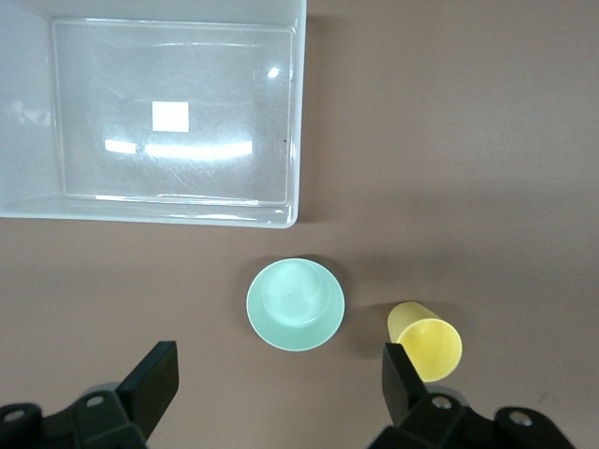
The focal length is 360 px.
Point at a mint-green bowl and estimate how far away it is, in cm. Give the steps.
Pixel: (296, 303)
Opposite edges: (247, 304), (343, 304)
Span in pixels = 343 - 247 = 96 px
Physical span ≈ 12.0 cm
Distance = focal length · physical span / span in pixels = 360 · 12.0 / 96 = 45.0 cm
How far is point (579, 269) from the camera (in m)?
0.475
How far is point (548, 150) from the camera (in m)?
0.450
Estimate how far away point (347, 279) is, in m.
0.480
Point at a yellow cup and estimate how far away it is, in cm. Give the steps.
Pixel: (431, 341)
Opposite edges: (399, 305), (451, 370)
Span in pixels = √((451 - 399)² + (370 - 305)²) = 83 px
Physical span ≈ 9.6 cm
Distance = focal length · physical span / span in pixels = 360 · 9.6 / 83 = 41.6 cm
